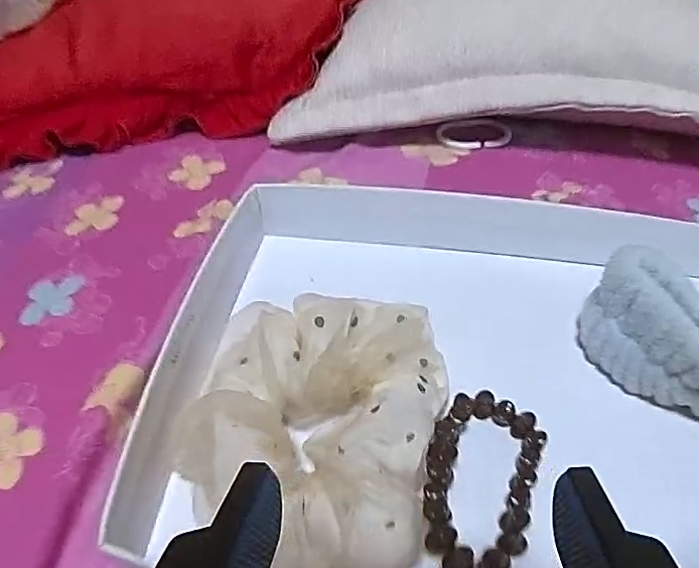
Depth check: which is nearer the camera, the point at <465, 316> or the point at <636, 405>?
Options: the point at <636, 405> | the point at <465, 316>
the point at <636, 405>
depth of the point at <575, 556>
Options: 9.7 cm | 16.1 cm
9.7 cm
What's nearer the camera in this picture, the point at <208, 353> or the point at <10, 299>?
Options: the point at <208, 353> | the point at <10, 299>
the point at <208, 353>
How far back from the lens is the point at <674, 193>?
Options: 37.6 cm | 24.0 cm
37.6 cm
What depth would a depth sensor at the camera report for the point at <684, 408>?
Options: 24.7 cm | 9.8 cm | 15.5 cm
24.7 cm
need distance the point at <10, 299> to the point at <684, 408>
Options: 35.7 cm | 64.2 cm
35.7 cm
